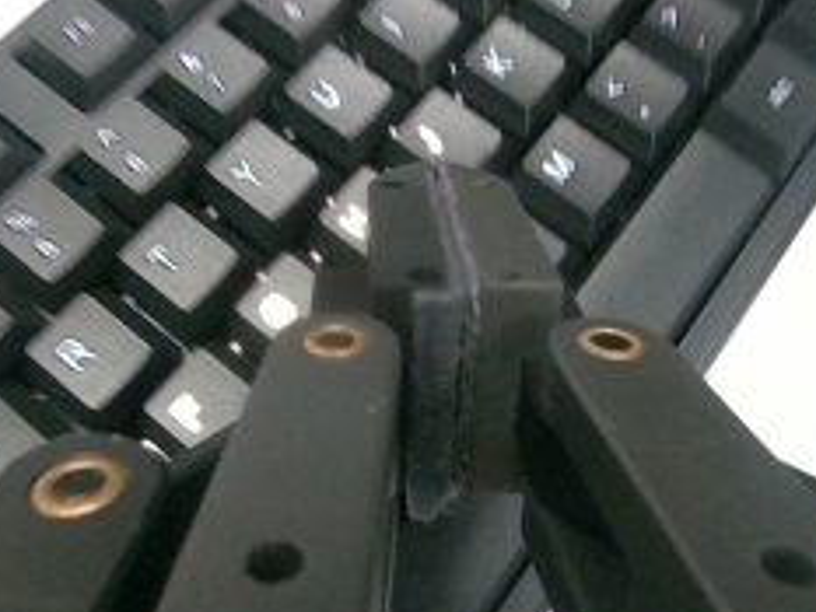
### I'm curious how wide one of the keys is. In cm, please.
About 1.7 cm.

